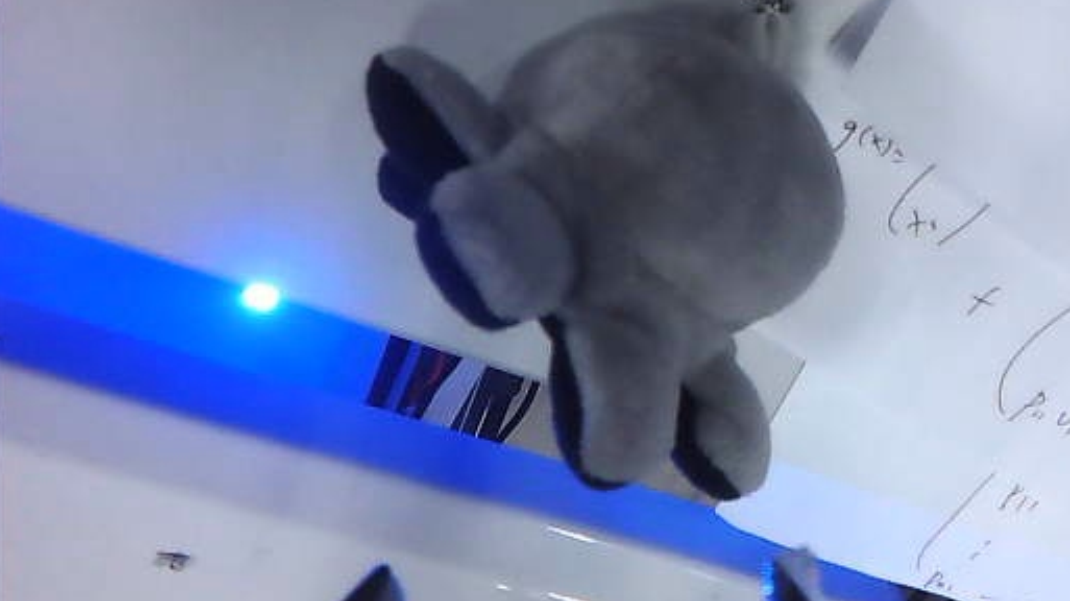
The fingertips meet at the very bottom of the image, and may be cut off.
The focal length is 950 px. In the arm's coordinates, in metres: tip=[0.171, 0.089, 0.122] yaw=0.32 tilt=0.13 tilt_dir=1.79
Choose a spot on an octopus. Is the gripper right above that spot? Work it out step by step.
Octopus: at (647, 209)
Where the gripper would land: (597, 435)
Error right in the picture ≈ 0.005 m
Error up in the picture ≈ 0.021 m
Picture right, in the arm's axes = (cos(yaw), sin(yaw)) = (cos(0.32), sin(0.32)) = (0.949, 0.315)
Picture up, in the arm's axes = (-sin(yaw), cos(yaw)) = (-0.315, 0.949)
Move = error right × picture right + error up × picture up = 0.005 × (0.949, 0.315) + 0.021 × (-0.315, 0.949) = (-0.002, 0.022) m
Target = tip + move = (0.171, 0.089) + (-0.002, 0.022) = (0.169, 0.111) m
Length of the move = √((-0.002)² + 0.022²) = 0.022 m
Lined up (within 0.02 m)? 0.022 ≥ 0.02, so no
